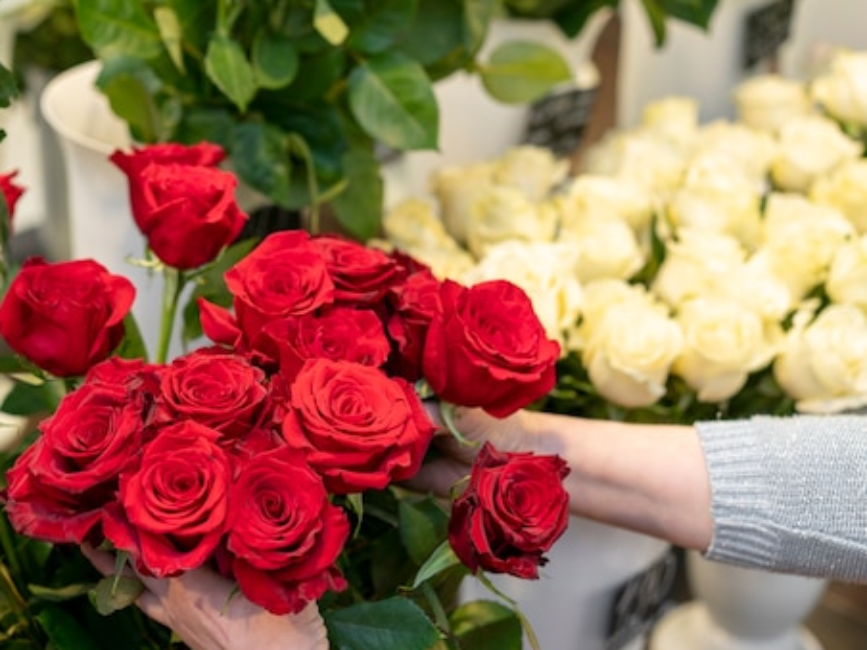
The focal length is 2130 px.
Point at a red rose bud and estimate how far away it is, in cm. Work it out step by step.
Location: (284, 532)
Edge pixels: (273, 449), (294, 610)
Span in pixels = sqrt((294 - 273)^2 + (610 - 449)^2) = 162 px
Actual span ≈ 6.9 cm
Distance from the camera = focal length * actual span / span in pixels = 2130 * 6.9 / 162 = 90.7 cm
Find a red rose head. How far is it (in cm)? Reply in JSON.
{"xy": [64, 313], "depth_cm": 98.9}
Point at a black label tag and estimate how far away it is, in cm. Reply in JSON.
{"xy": [641, 603], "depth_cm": 138.1}
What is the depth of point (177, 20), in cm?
129.1
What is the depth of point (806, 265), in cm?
132.8
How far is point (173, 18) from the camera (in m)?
1.29
